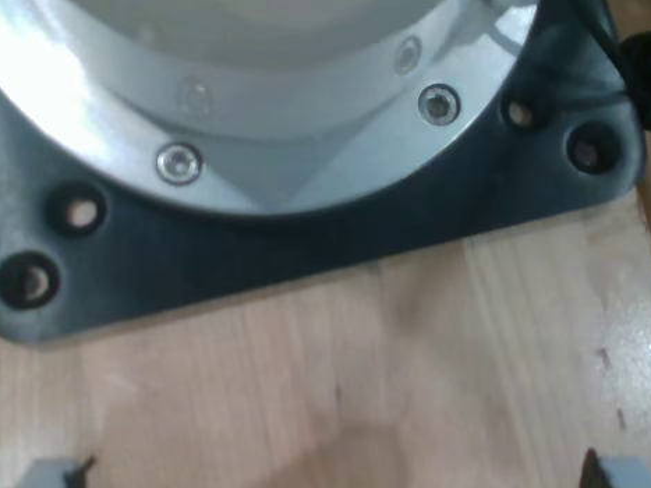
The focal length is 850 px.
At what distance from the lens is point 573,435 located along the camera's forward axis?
184 millimetres

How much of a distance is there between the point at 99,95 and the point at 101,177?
0.117 ft

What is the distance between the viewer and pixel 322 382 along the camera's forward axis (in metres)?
0.181

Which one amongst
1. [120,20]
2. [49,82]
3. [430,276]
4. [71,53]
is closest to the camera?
[120,20]

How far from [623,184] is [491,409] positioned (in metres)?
0.057

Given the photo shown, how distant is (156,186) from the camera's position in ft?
0.534

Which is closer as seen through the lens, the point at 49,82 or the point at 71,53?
the point at 71,53

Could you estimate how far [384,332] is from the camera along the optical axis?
0.601 ft

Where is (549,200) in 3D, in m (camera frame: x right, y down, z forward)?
(0.049, -0.010, 0.185)

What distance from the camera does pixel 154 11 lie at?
0.087 metres

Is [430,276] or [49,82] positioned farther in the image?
[430,276]

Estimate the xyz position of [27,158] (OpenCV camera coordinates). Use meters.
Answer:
(-0.060, -0.017, 0.175)

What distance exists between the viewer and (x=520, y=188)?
184mm

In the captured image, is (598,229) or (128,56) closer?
(128,56)

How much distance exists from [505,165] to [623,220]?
3.5cm

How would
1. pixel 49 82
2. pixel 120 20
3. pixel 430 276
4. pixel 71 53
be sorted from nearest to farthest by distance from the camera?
pixel 120 20
pixel 71 53
pixel 49 82
pixel 430 276

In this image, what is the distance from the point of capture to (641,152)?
18.8cm

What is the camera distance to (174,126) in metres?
0.130

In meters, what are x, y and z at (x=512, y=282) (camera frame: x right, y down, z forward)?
(0.041, 0.008, 0.187)

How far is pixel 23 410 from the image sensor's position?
6.91 inches

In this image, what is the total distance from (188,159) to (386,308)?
0.055m

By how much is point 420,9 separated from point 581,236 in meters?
0.112
